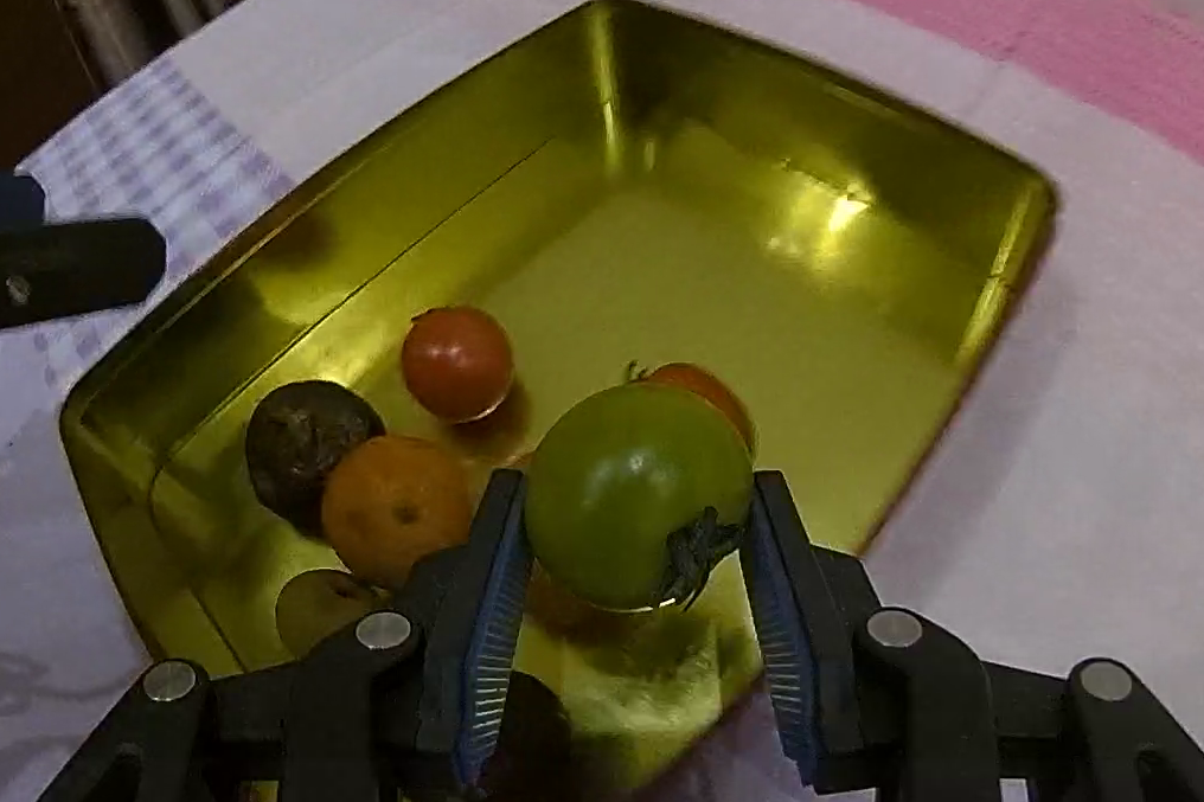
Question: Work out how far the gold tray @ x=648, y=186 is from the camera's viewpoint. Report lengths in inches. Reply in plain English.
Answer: From the viewpoint of this photo, the gold tray @ x=648, y=186 is 9.8 inches away.

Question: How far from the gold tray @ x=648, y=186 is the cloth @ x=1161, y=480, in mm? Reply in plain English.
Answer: A string stretched from the cloth @ x=1161, y=480 to the gold tray @ x=648, y=186 would measure 190 millimetres.

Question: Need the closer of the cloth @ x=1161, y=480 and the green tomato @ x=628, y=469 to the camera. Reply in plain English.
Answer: Checking the cloth @ x=1161, y=480 against the green tomato @ x=628, y=469, the one with less depth is the green tomato.

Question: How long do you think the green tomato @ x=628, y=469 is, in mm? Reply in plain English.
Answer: The overall length of the green tomato @ x=628, y=469 works out to 36 millimetres.

